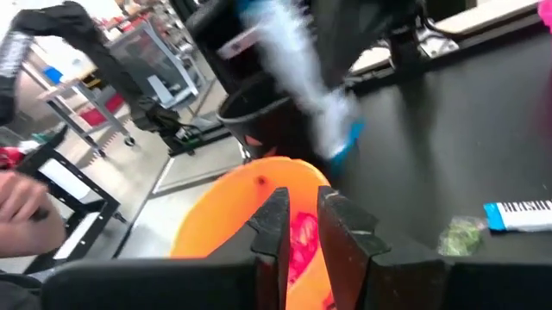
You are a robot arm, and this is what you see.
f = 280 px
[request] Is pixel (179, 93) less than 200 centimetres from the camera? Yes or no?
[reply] No
